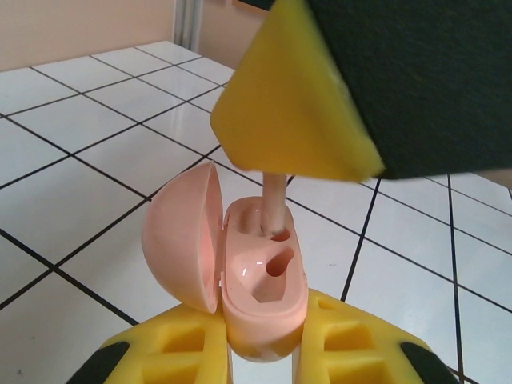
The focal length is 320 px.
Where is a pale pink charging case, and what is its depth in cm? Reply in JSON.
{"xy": [190, 254], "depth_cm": 6.2}
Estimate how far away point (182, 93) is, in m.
0.493
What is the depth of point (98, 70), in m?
0.485
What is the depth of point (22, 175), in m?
0.288
